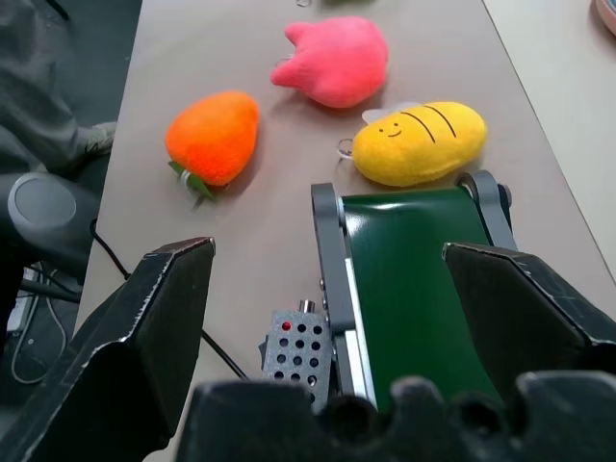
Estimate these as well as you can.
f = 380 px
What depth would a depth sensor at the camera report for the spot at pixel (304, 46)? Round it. around 33 cm
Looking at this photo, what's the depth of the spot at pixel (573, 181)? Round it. around 31 cm
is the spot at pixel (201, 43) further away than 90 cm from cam no
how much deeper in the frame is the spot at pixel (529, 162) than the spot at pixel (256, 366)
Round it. around 7 cm
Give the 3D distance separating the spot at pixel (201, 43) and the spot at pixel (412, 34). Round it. around 22 cm
